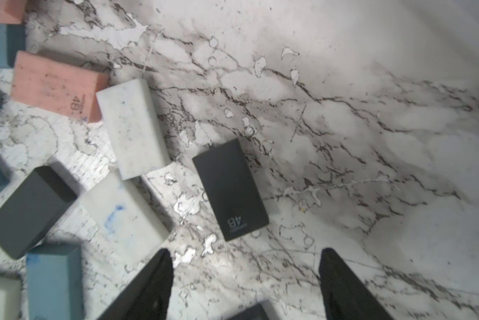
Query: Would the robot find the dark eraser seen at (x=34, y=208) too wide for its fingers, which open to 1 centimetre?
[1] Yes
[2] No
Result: [1] Yes
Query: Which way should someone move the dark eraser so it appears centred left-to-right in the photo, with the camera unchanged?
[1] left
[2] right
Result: [2] right
